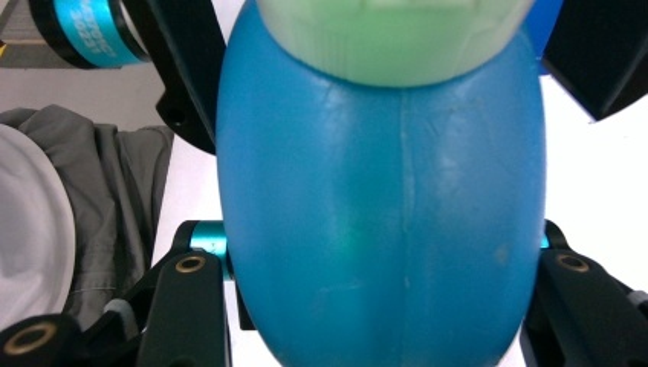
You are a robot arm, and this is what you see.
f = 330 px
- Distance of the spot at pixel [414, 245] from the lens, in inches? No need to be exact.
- 2 inches.
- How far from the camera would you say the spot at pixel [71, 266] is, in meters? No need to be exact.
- 0.30 meters.
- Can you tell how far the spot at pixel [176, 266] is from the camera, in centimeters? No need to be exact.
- 6 centimeters.
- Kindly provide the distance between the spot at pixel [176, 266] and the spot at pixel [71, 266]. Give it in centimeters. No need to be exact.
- 32 centimeters.
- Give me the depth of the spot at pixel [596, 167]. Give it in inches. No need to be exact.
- 12 inches.
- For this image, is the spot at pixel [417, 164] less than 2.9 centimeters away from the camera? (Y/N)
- N.
